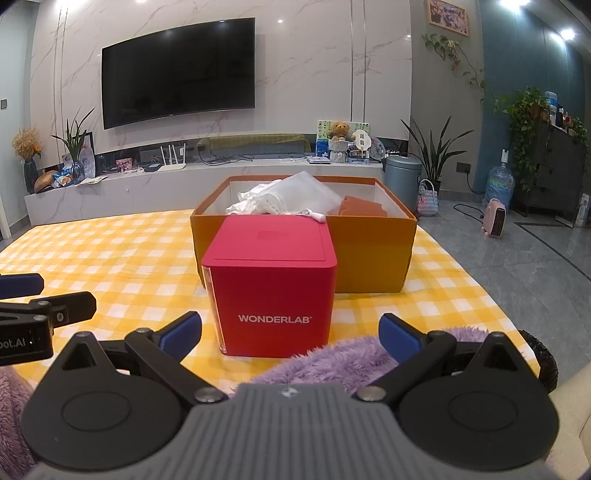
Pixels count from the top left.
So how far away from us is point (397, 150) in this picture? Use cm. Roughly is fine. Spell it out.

One hundred ninety-four centimetres.

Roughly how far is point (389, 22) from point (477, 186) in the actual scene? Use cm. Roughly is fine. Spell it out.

One hundred sixty-two centimetres.

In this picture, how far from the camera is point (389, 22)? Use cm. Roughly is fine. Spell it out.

One hundred forty-four centimetres.

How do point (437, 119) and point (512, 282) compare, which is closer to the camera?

Point (512, 282).

